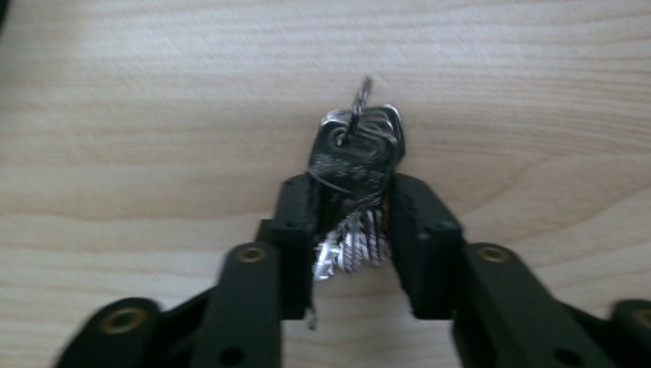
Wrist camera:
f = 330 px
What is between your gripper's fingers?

A bunch of silver-coloured keys on a ring is between my gripper's black fingers.

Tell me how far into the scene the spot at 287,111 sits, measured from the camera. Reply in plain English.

I'd say 4.1 in.

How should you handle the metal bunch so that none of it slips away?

Grip the keys firmly by their flat heads, keeping them together, and lift slowly so they don't slip or swing.

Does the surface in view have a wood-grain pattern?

Yes, the surface is light-coloured with a visible wood grain.

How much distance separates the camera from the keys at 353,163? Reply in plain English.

Looks like 3.3 in.

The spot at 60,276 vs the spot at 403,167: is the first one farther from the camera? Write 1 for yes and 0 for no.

1

